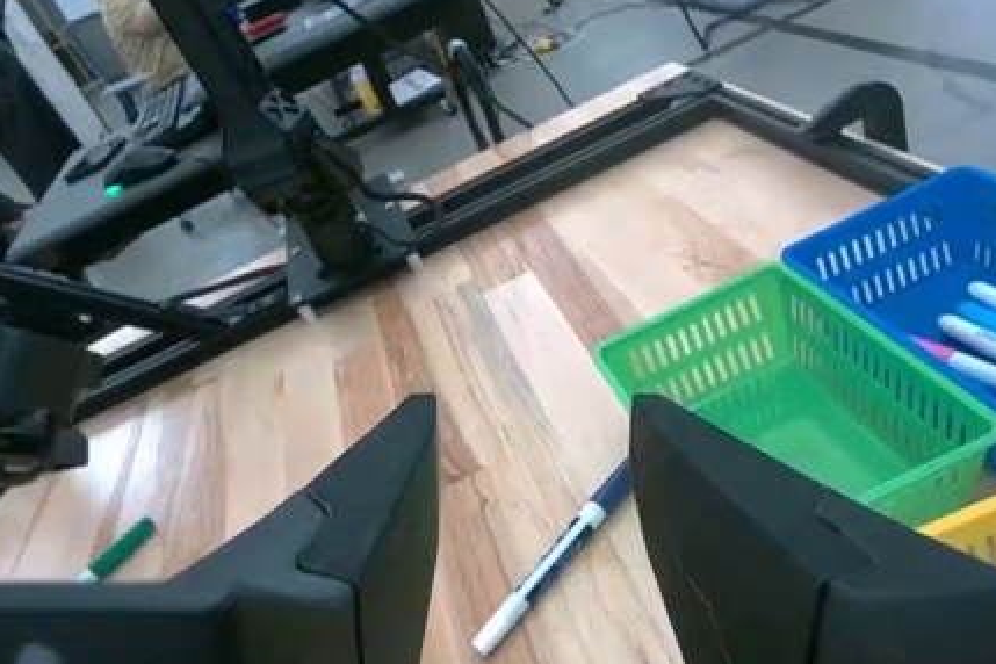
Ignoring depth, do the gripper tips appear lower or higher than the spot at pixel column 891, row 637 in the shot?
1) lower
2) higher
2)
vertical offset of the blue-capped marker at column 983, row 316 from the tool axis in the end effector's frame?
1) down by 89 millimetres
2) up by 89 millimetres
1)
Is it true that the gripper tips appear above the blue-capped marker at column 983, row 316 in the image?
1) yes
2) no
2)
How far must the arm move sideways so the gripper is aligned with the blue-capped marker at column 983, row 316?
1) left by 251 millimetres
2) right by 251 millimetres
2)
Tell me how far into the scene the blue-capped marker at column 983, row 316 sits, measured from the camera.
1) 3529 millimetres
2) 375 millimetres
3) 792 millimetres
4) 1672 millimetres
2)
